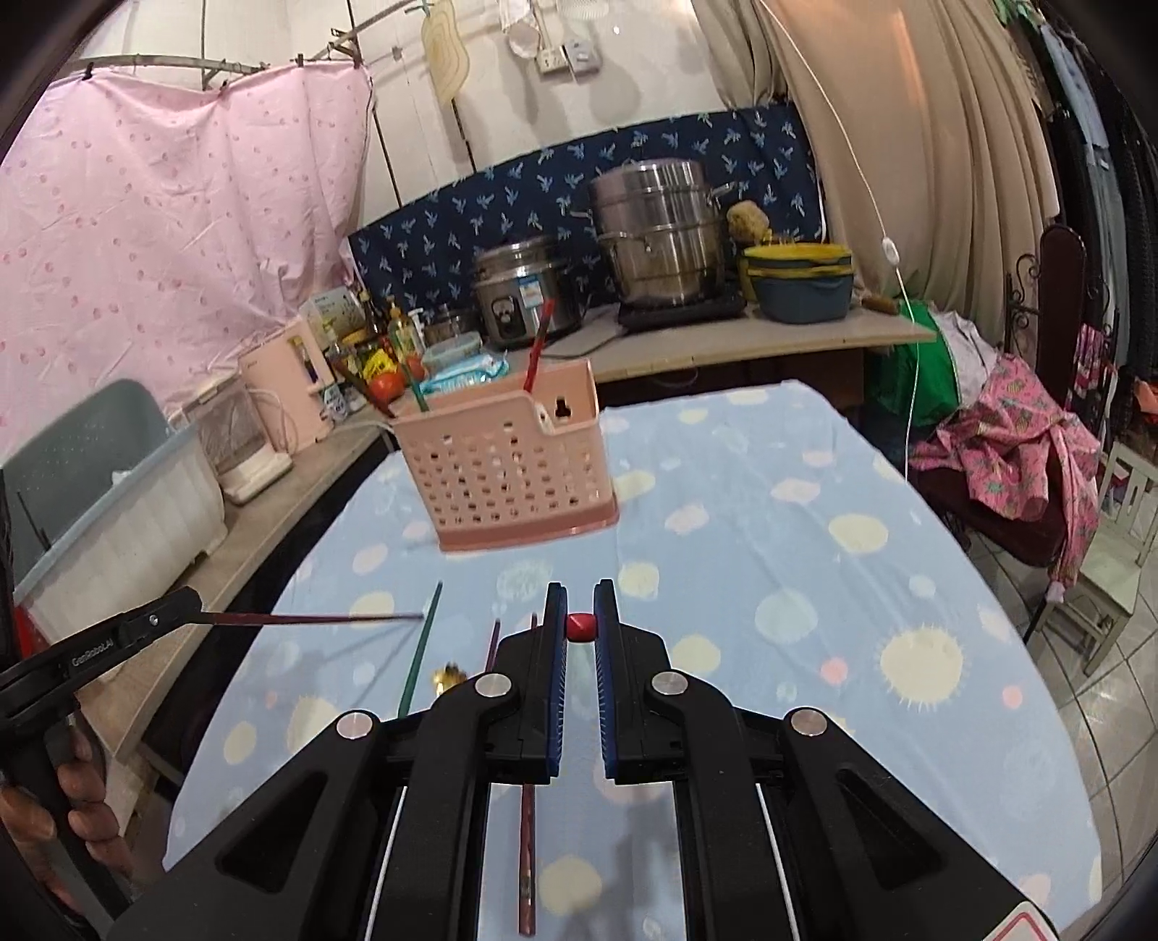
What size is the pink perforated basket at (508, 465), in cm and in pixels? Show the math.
True span ≈ 15.9 cm
Opposite edges: (489, 383), (523, 544)
Apparent span = √((523 − 489)² + (544 − 383)²) = 165 px
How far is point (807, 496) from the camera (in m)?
0.386
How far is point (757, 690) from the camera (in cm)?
24.4
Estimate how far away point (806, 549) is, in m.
0.330
